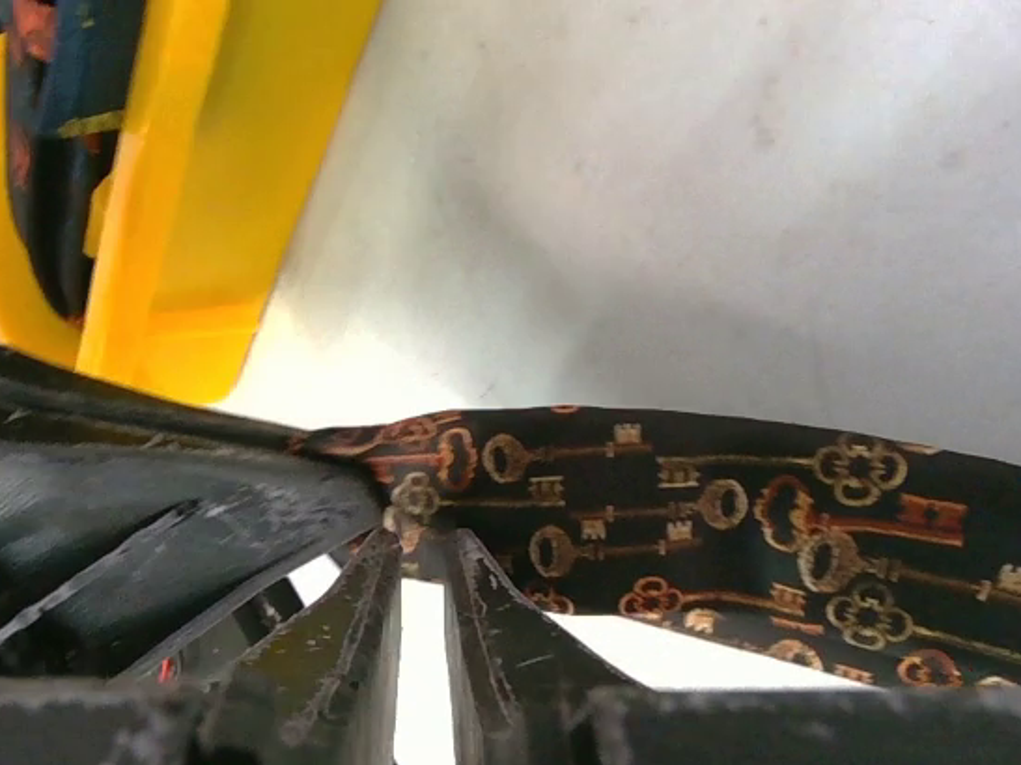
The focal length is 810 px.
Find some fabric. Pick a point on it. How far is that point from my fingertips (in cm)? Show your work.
Where the fingertips would meet: pixel (419, 545), depth ≈ 14.9 cm
Fabric: pixel (896, 564), depth ≈ 12.6 cm
Forward = object depth - fingertip depth = 12.6 - 14.9 = -2.3 cm
Right of the fingertips ≈ 7.6 cm
Down from the fingertips ≈ 0.0 cm
Distance = √(forward² + right² + down²) = √((-2.3)² + 7.6² + 0.0²) = 7.9 cm
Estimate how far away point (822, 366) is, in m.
0.141
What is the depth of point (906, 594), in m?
0.126
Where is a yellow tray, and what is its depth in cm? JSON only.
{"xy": [243, 60], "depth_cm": 18.3}
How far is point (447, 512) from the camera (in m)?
0.150
